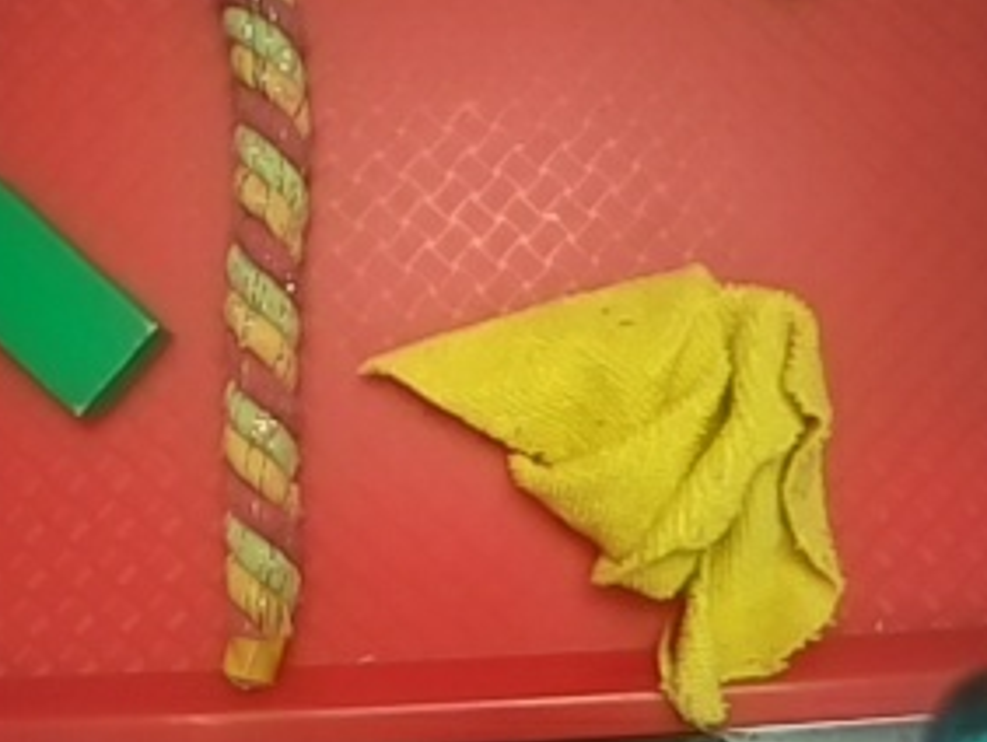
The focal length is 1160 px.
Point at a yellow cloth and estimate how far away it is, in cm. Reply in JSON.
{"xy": [652, 453], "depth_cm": 29.0}
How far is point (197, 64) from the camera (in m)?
0.313
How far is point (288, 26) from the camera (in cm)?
30.3
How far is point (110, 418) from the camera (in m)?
0.307
